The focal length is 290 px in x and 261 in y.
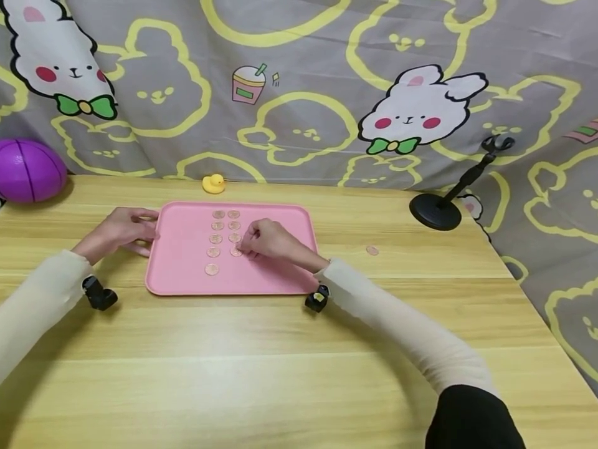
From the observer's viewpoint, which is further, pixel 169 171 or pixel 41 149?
pixel 169 171

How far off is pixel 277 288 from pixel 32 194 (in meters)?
0.465

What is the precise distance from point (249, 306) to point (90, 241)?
0.862 feet

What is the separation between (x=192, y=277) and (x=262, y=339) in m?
0.163

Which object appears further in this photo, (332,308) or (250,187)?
(250,187)

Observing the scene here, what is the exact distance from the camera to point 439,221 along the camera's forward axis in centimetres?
68.8

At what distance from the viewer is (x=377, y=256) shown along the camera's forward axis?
59.8 cm

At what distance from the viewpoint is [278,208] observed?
0.629m

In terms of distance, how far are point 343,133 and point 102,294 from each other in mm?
520

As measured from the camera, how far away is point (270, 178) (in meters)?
0.671

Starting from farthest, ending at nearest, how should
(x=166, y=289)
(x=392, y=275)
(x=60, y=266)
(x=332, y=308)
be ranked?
(x=392, y=275) → (x=332, y=308) → (x=166, y=289) → (x=60, y=266)

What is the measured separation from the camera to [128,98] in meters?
0.427

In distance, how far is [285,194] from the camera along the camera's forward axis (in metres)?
0.664

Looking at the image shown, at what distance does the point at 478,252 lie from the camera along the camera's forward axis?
671 mm

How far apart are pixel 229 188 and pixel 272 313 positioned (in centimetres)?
32.6

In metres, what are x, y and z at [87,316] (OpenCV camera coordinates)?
(-0.321, 0.156, 0.405)

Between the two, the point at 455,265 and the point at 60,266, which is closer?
the point at 60,266

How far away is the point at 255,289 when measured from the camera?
49.2 cm

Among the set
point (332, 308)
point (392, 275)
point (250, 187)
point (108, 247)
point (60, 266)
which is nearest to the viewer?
point (60, 266)

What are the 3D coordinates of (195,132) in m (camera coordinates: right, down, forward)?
(-0.198, -0.196, 0.534)

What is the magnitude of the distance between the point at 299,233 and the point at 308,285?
118 mm

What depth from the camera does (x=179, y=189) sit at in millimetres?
600

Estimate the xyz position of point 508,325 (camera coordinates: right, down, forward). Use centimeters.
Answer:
(36.2, 19.6, 55.7)
